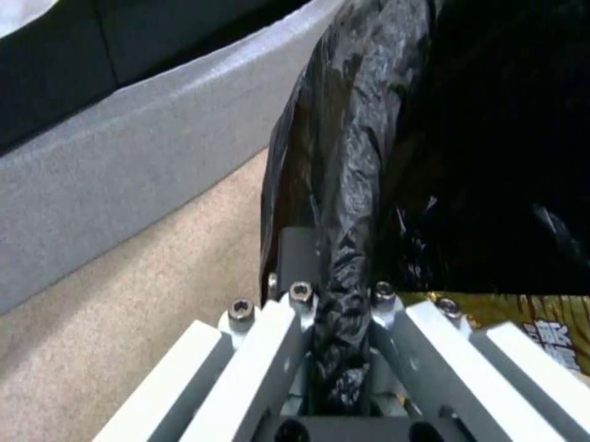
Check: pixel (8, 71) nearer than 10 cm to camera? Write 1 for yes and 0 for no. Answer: 0
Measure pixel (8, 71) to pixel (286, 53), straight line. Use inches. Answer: Going straight from pixel (8, 71) to pixel (286, 53) covers 17 in.
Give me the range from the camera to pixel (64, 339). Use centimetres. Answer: The distance from the camera to pixel (64, 339) is 42 cm.
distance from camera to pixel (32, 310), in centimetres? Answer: The z-distance from the camera to pixel (32, 310) is 44 cm.
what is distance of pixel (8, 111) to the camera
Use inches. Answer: The camera is separated from pixel (8, 111) by 13 in.
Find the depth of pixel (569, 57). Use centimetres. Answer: From the lens, pixel (569, 57) is about 17 cm away.
